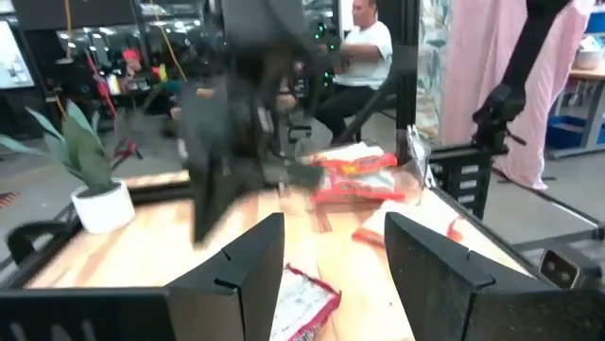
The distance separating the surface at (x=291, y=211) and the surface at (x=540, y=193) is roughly 115 inches.
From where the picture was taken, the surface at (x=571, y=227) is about 85 inches away.
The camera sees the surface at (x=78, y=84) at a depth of 145 inches.
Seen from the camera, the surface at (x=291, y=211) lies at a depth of 25 inches.
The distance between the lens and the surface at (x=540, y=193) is 105 inches.
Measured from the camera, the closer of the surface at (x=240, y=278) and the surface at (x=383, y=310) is the surface at (x=240, y=278).
